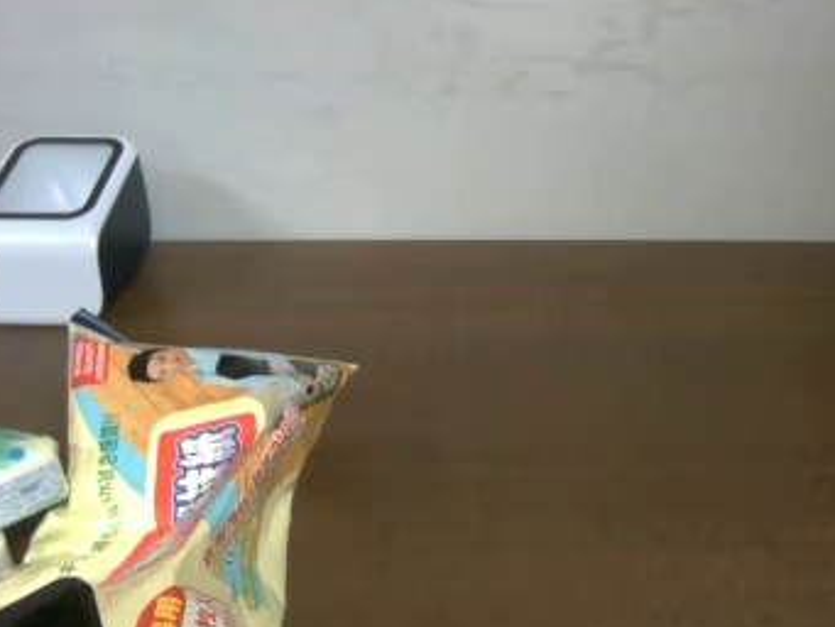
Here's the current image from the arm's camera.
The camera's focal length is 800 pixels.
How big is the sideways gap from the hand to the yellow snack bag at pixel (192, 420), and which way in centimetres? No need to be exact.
12 centimeters left.
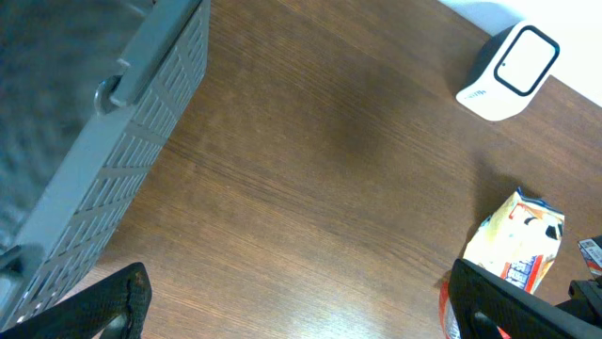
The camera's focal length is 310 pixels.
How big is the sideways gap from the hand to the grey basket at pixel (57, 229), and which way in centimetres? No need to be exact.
12 centimeters left.
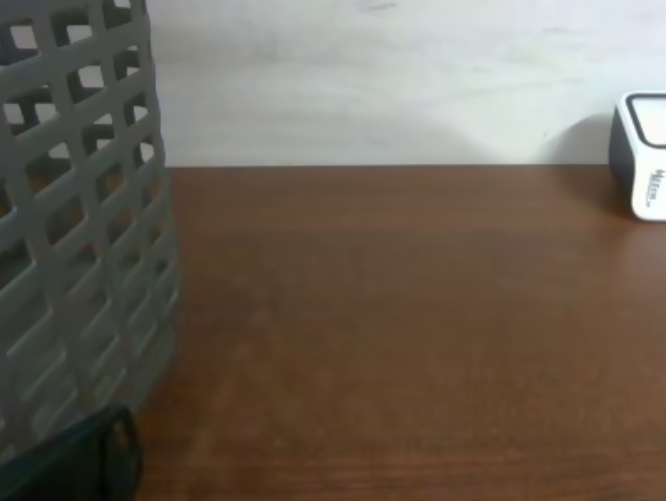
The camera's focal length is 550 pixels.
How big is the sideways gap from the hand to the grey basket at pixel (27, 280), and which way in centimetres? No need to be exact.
14 centimeters left.
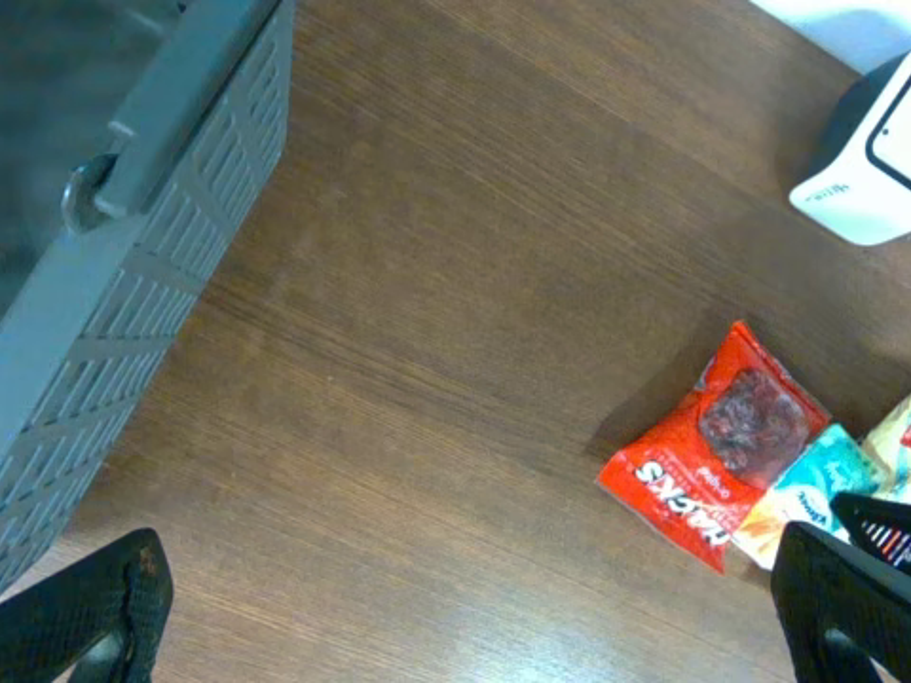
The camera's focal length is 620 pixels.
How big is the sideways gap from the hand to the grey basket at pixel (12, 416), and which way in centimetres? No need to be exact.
11 centimeters left.
